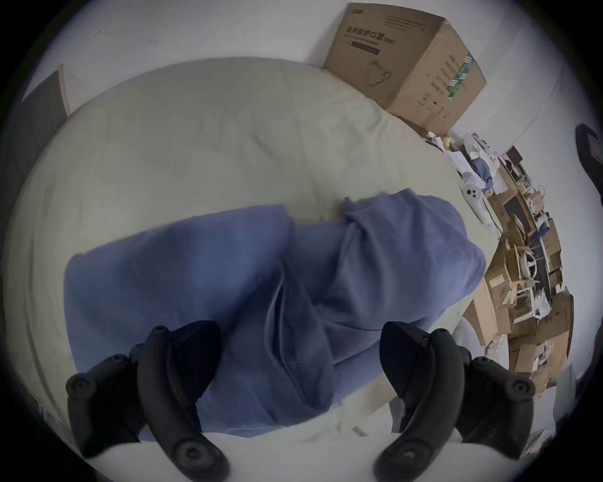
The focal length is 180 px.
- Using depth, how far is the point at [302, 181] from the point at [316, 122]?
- Around 162 millimeters
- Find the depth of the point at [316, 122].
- Around 261 millimeters
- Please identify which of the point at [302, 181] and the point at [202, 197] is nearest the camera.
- The point at [202, 197]
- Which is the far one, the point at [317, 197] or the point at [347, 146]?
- The point at [347, 146]
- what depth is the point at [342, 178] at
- Around 207 millimeters
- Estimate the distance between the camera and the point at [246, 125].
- Around 209 millimeters
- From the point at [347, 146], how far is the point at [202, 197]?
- Around 221 millimeters
